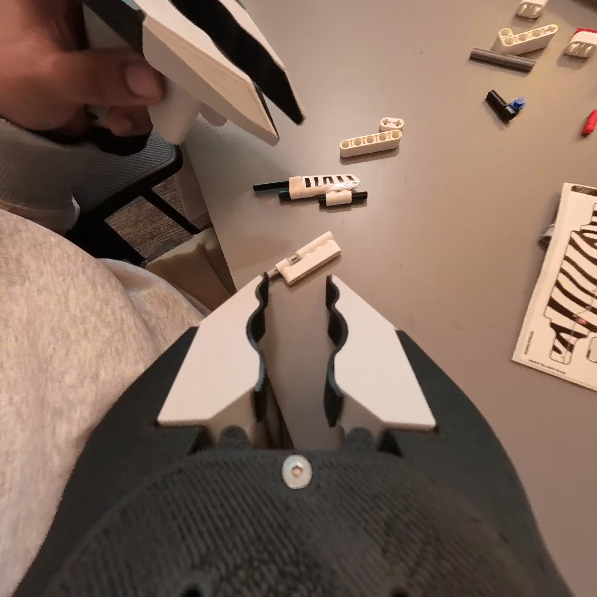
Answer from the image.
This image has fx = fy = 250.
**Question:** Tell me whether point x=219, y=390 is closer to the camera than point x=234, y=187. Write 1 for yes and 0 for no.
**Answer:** 1

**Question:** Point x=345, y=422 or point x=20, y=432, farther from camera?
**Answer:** point x=20, y=432

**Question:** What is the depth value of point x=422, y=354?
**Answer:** about 8.2 cm

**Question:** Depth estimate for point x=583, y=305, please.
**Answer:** about 12.7 cm

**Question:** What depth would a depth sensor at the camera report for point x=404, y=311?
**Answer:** about 14.6 cm

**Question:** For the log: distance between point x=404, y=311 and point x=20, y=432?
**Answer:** about 19.8 cm

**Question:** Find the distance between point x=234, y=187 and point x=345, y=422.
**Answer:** about 17.3 cm

